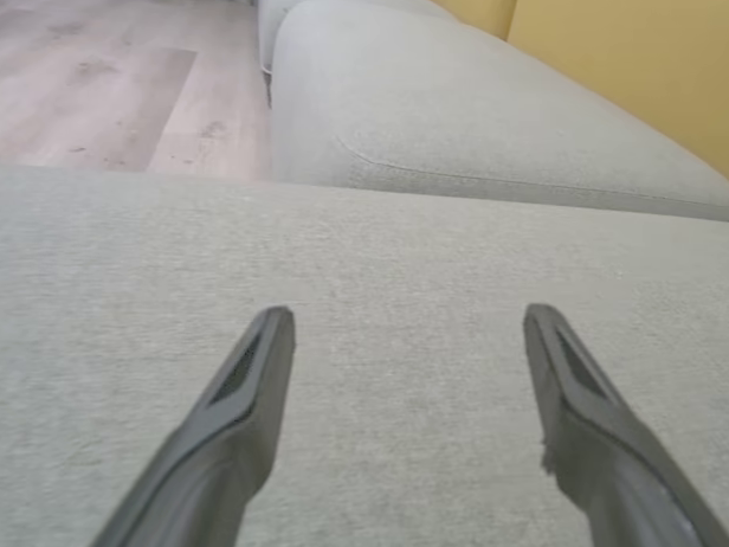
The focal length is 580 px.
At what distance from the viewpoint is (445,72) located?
2.678ft

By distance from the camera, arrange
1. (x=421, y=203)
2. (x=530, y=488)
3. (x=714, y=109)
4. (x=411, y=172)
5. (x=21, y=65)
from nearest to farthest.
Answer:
(x=530, y=488)
(x=421, y=203)
(x=411, y=172)
(x=714, y=109)
(x=21, y=65)

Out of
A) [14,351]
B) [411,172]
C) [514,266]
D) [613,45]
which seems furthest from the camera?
[613,45]

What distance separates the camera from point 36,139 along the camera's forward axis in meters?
1.288

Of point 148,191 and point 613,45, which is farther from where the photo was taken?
point 613,45

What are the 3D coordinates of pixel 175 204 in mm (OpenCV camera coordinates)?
(-106, -39, 335)

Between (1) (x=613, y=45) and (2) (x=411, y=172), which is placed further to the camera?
(1) (x=613, y=45)

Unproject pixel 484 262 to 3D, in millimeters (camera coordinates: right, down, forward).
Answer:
(66, -6, 314)

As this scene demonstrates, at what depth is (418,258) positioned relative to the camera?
0.309 metres

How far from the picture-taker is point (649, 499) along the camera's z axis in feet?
0.216

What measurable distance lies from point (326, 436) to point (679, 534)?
14.4cm

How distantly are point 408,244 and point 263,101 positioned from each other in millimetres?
1607

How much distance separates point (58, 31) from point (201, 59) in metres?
0.513

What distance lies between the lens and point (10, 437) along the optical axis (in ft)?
0.584

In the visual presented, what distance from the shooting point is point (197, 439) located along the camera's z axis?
0.077 meters

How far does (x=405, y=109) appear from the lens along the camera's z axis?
658mm

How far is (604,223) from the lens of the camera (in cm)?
41.1

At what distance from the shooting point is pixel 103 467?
0.570ft

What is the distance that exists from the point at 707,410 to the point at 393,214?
0.676ft

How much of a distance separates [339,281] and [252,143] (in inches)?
50.24

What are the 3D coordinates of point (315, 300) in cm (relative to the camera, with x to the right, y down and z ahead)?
(-2.1, 1.2, 26.0)

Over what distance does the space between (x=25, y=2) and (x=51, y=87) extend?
112.9cm

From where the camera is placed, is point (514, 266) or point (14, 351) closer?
point (14, 351)
